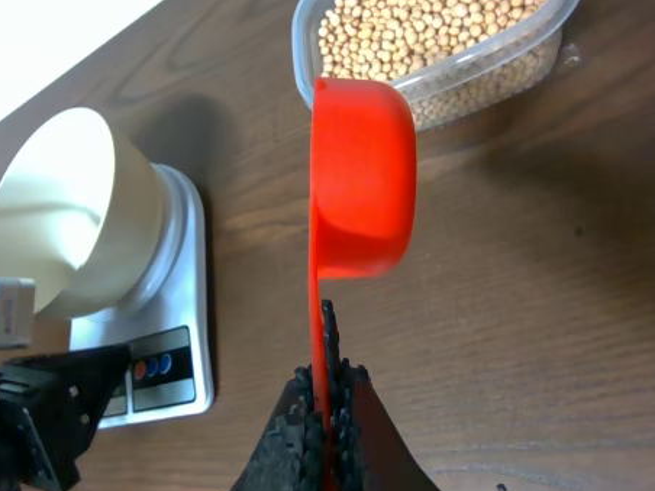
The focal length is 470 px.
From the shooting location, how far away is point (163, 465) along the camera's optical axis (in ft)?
1.136

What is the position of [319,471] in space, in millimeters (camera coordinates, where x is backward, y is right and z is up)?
(-66, -1, -32)

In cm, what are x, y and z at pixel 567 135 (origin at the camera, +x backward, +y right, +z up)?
(-26.9, 13.6, 6.3)

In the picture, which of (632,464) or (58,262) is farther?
(58,262)

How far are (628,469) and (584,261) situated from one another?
99 mm

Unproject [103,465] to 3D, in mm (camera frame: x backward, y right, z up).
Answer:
(-377, -183, -180)

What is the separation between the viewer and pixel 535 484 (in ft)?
0.752

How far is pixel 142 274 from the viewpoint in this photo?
0.353 metres

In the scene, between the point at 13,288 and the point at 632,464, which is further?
the point at 13,288

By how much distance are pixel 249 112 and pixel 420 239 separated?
0.667 ft

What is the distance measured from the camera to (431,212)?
0.975ft

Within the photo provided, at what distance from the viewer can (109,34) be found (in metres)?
0.573

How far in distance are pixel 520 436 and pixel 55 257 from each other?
38.3cm

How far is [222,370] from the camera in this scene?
0.343m

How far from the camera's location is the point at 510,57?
9.03 inches

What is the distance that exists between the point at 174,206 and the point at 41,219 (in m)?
0.136

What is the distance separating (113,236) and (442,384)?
8.87 inches

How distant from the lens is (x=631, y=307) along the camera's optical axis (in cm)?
23.1

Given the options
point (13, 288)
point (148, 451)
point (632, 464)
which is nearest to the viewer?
point (632, 464)

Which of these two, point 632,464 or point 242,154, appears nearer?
point 632,464

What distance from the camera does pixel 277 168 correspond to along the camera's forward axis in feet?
1.223

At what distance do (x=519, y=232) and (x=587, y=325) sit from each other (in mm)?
60

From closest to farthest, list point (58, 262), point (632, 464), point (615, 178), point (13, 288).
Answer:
point (632, 464)
point (615, 178)
point (13, 288)
point (58, 262)
